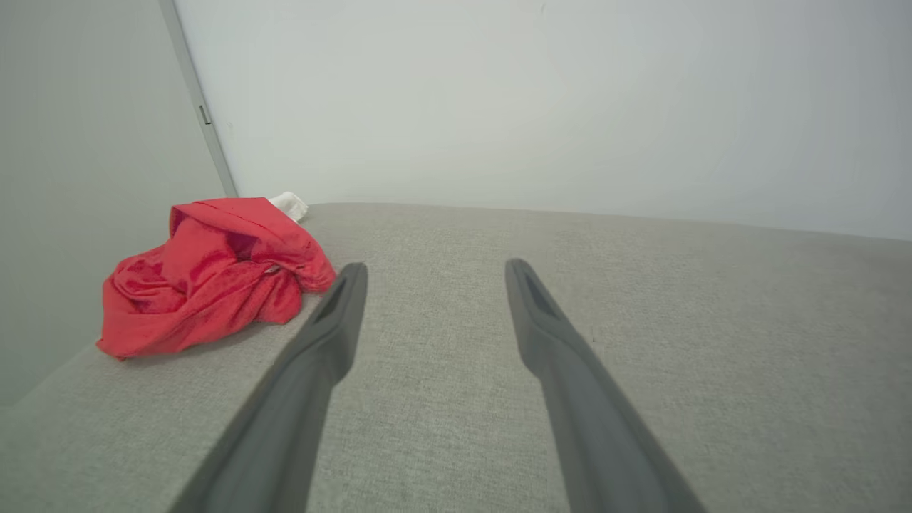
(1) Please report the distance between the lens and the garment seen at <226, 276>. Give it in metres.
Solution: about 0.263 m
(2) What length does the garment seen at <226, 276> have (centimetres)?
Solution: about 19.1 cm
